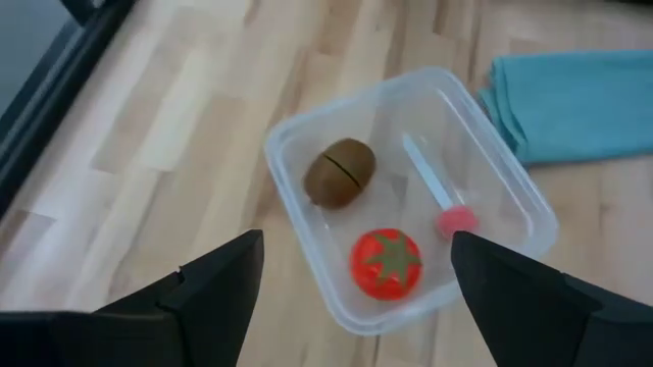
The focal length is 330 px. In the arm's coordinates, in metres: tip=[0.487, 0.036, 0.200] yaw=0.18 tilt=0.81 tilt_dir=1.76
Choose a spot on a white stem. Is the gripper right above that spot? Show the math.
White stem: pixel (427, 171)
Where the gripper would land: (344, 308)
Error right in the image ≈ 0.080 m
Error up in the image ≈ 0.121 m
Image right, in the arm's axes = (cos(yaw), sin(yaw)) = (cos(0.18), sin(0.18)) = (0.984, 0.179)
Image up, in the arm's axes = (-sin(yaw), cos(yaw)) = (-0.179, 0.984)
Move = error right × image right + error up × image up = 0.080 × (0.984, 0.179) + 0.121 × (-0.179, 0.984) = (0.057, 0.133) m
Goal = tip + move = (0.487, 0.036) + (0.057, 0.133) = (0.544, 0.169) m
Distance to move = √(0.057² + 0.133²) = 0.145 m
Lined up (within 0.02 m)? 0.145 ≥ 0.02, so no
